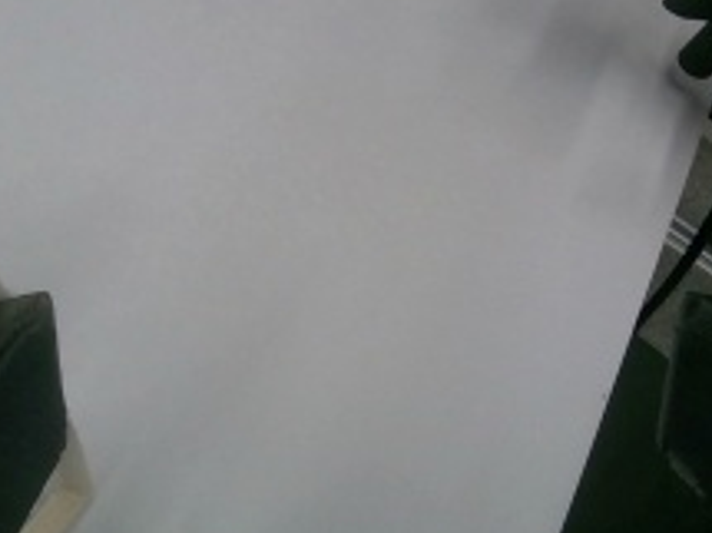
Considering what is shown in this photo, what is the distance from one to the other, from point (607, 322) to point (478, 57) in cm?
16.2

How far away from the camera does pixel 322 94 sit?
0.347 meters

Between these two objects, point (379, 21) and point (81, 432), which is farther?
point (379, 21)

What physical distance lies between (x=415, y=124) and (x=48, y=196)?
18.1 centimetres

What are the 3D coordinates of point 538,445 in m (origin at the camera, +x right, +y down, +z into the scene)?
(0.074, 0.073, 0.300)

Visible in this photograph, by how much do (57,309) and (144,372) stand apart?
0.038m

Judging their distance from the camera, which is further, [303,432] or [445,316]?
[445,316]

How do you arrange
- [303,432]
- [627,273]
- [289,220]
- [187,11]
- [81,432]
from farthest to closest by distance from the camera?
[627,273] > [187,11] > [289,220] > [303,432] > [81,432]

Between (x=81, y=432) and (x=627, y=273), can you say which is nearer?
(x=81, y=432)

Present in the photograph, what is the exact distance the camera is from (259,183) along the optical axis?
308mm

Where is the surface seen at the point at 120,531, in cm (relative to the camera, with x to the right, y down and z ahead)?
(-7.5, 8.4, 22.0)

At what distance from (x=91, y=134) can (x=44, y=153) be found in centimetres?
2.1

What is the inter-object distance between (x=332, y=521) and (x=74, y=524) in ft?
0.286

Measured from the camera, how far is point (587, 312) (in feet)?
1.137

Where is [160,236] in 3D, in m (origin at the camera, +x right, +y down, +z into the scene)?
(-0.077, -0.012, 0.276)

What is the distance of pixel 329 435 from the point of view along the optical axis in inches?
10.44

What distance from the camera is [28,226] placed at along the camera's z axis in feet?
0.839

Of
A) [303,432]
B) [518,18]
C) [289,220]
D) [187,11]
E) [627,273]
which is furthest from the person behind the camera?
[518,18]

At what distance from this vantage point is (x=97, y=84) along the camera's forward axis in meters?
0.298

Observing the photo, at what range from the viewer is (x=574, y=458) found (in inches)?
12.01

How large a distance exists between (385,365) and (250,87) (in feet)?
0.471

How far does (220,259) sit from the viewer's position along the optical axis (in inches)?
11.09

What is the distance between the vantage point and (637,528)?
1.484 ft
